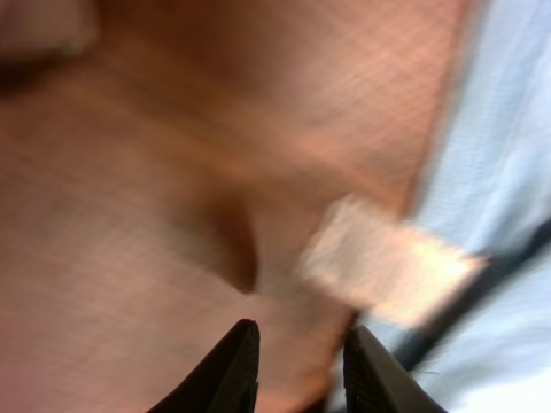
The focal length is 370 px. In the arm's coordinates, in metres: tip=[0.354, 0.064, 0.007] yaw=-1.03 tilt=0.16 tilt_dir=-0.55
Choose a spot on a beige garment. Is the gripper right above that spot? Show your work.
Beige garment: pixel (378, 263)
Where the gripper would land: (293, 301)
Offset right in the image ≈ 0.024 m
Offset up in the image ≈ 0.011 m
Image right, in the arm's axes = (cos(yaw), sin(yaw)) = (cos(-1.03), sin(-1.03)) = (0.515, -0.857)
Image up, in the arm's axes = (-sin(yaw), cos(yaw)) = (0.857, 0.515)
Move = offset right × image right + offset up × image up = 0.024 × (0.515, -0.857) + 0.011 × (0.857, 0.515) = (0.022, -0.015) m
Target = tip + move = (0.354, 0.064) + (0.022, -0.015) = (0.376, 0.049) m
Distance to move = √(0.022² + (-0.015)²) = 0.027 m
Lined up (within 0.02 m)? 0.027 ≥ 0.02, so no
